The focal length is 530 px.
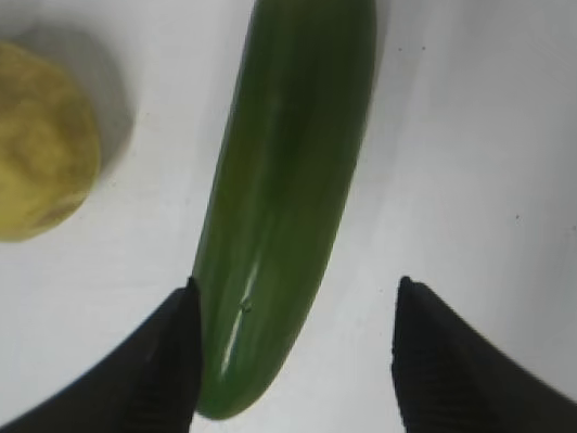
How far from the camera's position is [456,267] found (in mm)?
209

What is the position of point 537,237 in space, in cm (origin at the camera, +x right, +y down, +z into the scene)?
(9.5, 0.8, 20.3)

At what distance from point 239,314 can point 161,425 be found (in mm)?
97

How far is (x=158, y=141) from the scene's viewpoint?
0.213 m

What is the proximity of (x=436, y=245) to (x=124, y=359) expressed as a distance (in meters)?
0.149

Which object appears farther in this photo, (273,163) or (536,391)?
(273,163)

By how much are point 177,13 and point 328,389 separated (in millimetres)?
162

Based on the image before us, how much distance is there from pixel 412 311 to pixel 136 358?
5.1cm

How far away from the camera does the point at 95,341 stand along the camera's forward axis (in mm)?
234

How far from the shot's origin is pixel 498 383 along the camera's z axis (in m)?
0.079

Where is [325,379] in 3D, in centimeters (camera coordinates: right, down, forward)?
(1.6, 6.8, 22.6)

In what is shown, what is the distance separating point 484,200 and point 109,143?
0.149 metres

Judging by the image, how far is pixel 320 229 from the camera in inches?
7.32

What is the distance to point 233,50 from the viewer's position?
20.2 centimetres

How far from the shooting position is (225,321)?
7.44 inches

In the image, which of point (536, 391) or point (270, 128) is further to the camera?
point (270, 128)

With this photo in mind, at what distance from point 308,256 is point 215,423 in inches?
3.90

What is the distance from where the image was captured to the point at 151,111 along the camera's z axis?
21.1cm

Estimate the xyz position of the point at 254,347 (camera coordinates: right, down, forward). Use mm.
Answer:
(-12, 47, 190)

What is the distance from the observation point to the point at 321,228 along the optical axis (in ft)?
0.609
